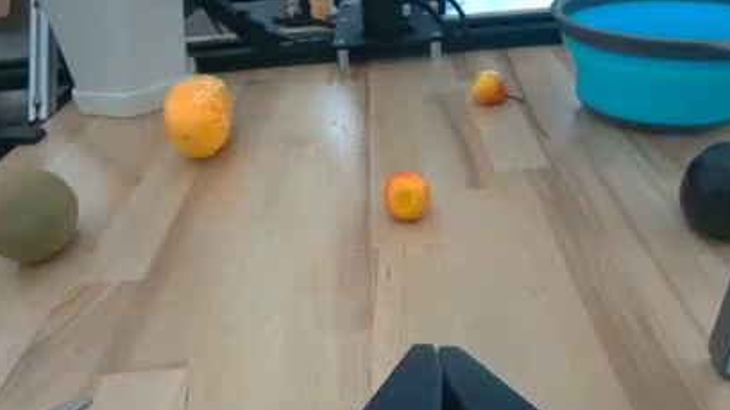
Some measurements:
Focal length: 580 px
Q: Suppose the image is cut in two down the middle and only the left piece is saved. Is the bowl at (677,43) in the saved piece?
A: No
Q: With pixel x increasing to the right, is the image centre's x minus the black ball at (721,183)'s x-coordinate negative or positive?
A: Negative
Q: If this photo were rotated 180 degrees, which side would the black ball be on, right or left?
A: Left
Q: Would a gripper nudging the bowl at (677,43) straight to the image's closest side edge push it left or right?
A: Right
